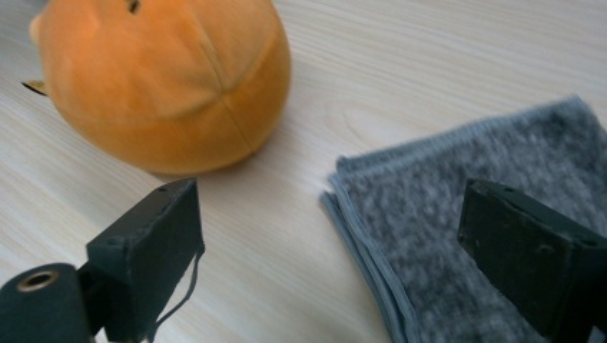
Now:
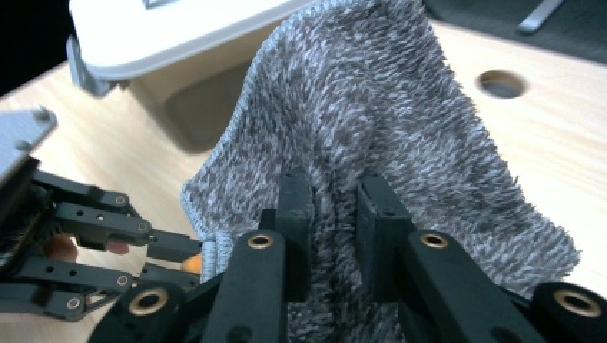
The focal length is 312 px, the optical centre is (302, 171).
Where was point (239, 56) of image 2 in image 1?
out of view
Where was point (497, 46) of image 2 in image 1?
out of view
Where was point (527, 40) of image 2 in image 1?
out of view
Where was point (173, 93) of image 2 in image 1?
out of view
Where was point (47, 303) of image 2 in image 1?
moved
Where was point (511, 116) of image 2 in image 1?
out of view
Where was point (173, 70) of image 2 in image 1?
out of view
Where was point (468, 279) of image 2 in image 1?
on the gripper
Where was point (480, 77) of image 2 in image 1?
out of view
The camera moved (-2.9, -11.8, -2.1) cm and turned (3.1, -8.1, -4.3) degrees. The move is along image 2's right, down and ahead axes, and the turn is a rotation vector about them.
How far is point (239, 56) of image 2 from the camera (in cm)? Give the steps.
Match in image 1: out of view, so can't triangulate
Depth ≈ 27.4 cm
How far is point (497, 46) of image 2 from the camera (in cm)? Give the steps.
Match in image 1: out of view, so can't triangulate
Depth ≈ 39.2 cm
